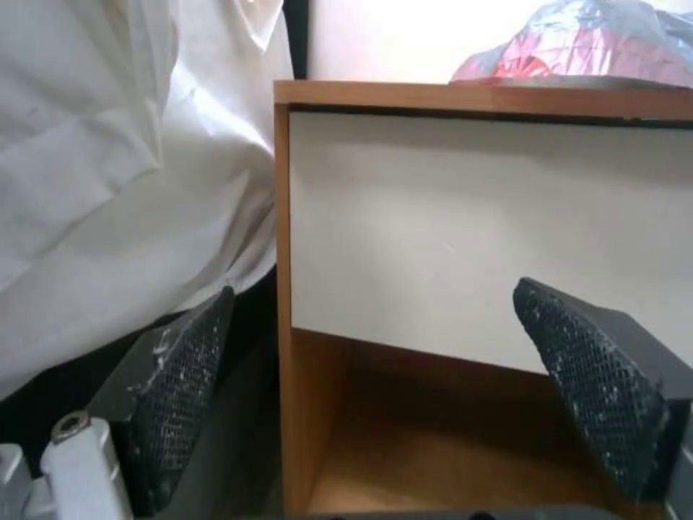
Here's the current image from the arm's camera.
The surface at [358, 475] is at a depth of 0.491 meters.
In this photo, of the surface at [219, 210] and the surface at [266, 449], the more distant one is the surface at [266, 449].
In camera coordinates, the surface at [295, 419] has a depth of 0.367 meters.
